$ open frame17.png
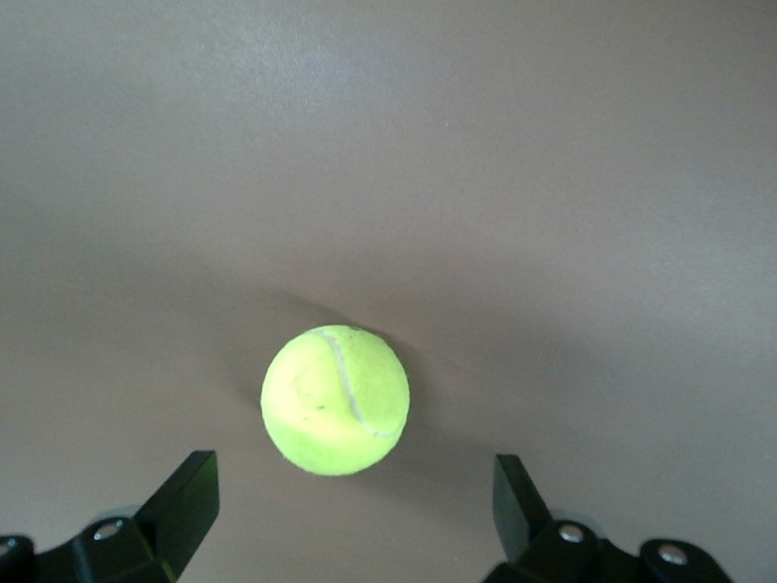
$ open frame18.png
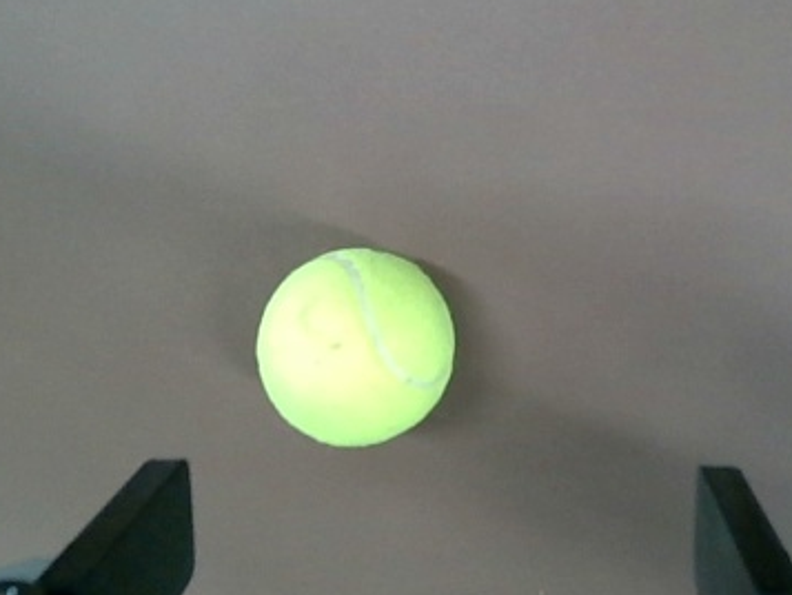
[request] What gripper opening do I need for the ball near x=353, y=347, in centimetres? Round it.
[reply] About 6 centimetres
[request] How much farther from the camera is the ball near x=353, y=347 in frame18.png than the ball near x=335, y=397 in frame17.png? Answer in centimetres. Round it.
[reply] 7 centimetres
